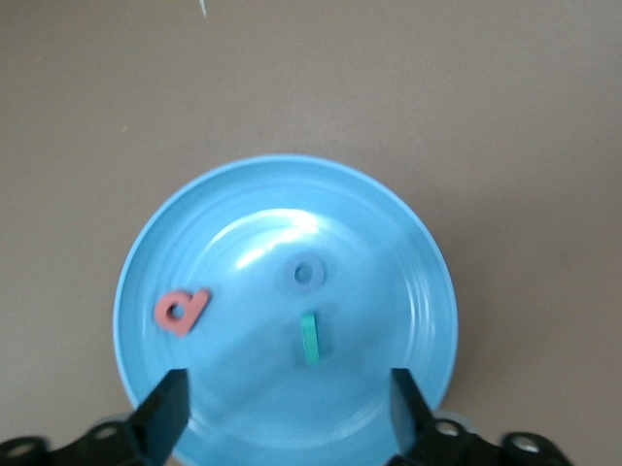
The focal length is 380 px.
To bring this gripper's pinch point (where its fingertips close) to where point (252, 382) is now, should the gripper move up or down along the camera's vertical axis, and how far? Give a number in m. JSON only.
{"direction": "down", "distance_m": 0.028}

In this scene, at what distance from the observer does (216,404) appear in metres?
0.232

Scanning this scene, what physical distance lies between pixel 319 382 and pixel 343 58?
0.202 metres

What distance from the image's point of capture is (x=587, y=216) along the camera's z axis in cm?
23.5

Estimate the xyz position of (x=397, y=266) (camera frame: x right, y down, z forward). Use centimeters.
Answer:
(5.1, 1.8, 22.8)

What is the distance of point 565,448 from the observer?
0.239m

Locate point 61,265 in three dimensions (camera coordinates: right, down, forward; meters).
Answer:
(-0.162, 0.018, 0.239)

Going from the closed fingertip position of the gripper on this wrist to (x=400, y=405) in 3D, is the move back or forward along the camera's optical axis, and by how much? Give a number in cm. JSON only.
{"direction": "back", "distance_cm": 3.5}

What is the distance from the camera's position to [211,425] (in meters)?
0.228

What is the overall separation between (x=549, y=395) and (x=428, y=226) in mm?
133

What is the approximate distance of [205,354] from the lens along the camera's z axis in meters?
0.233

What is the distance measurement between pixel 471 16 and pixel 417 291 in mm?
174

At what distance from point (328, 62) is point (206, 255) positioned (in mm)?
142

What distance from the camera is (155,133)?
23.6 cm

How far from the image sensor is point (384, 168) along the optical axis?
9.28 inches

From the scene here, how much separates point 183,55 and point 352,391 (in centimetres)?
23.5

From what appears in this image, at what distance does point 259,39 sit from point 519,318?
0.241m

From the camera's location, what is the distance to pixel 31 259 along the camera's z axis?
239mm

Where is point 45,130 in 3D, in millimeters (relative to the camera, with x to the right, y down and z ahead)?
(-170, -68, 236)

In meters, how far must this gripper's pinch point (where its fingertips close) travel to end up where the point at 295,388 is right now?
0.077

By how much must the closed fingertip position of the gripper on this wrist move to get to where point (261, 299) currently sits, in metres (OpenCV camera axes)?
(-0.022, -0.024, 0.070)

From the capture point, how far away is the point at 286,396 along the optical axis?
23.4 centimetres
